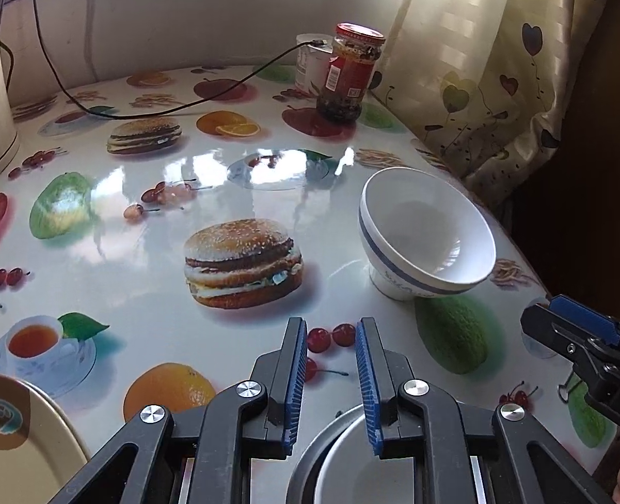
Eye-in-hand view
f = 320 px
**What depth does the camera see the point at [102, 433] at in cm? Return JSON.**
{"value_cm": 14.3}

**Guess how far the point at [309, 468] is from the lens. Use cm. Return JSON.**
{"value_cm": 13.2}

**If I'm looking through this camera, how far away is the point at [117, 207] in cm? Return JSON.**
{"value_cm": 25.1}

**For the point at [371, 118] and the point at [315, 422], which is farther from the camera? Return JSON.**
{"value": "point at [371, 118]"}

**is the point at [450, 352] closer than 16 cm to the camera
Return JSON.**
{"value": false}

**For this image, determine the depth of the point at [244, 342]. Use cm. Return JSON.**
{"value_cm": 20.7}

